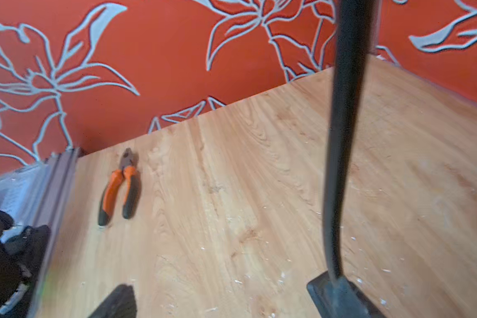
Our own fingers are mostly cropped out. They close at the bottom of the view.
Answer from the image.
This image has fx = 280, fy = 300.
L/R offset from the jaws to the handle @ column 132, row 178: 18.8 centimetres left.
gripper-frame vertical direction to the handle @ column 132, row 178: Down.
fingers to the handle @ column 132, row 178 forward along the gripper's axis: 35.2 centimetres.
